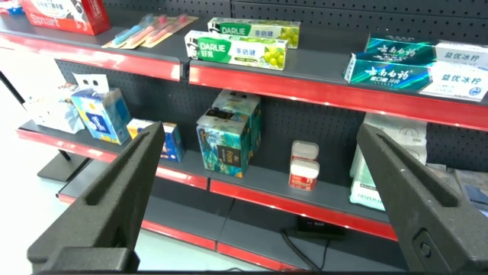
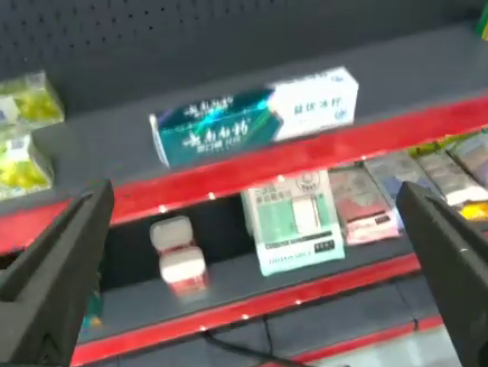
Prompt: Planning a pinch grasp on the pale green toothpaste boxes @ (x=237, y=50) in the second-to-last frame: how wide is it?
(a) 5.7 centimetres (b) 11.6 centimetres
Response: a

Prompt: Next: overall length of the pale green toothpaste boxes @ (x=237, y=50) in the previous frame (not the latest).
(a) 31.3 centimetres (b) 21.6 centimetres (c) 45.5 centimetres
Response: b

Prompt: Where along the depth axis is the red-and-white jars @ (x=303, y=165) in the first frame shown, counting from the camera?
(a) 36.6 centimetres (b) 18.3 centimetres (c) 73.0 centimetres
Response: c

